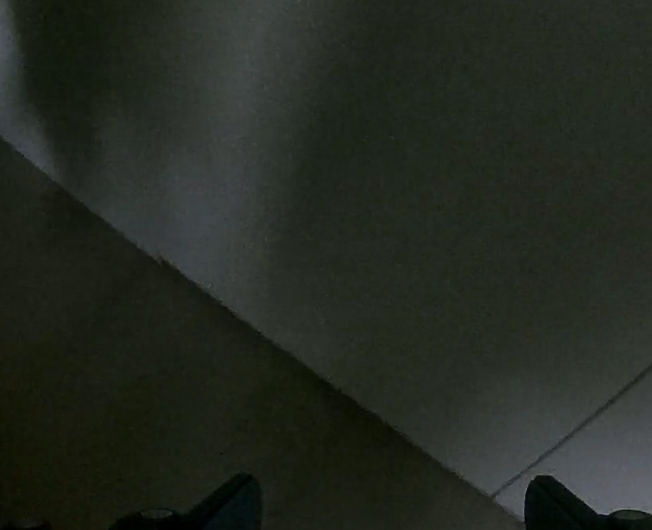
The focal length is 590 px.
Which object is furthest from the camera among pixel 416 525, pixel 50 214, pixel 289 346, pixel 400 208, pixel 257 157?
pixel 50 214

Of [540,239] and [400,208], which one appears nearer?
[540,239]

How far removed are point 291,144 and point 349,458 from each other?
236mm

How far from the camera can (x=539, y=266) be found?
0.27 meters

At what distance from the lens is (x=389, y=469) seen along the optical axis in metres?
0.42

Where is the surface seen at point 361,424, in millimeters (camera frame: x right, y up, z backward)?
(27, -123, -445)

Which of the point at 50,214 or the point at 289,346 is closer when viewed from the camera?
the point at 289,346

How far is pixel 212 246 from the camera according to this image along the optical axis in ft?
1.46

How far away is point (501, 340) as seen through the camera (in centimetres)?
32.2

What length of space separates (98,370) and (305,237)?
20.6 cm

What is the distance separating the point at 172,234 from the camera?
47.3cm

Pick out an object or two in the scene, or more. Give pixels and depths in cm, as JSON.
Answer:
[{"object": "pale wall", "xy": [459, 88], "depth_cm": 24.0}, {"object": "desk", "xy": [107, 381], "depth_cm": 43.4}]

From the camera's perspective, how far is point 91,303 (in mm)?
477

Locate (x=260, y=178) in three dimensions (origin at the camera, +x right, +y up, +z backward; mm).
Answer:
(-41, 54, -362)

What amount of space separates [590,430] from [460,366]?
9.1cm

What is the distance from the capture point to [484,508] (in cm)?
41.4

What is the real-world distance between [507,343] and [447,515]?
6.61 inches

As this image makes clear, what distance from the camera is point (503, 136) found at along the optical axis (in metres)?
0.24
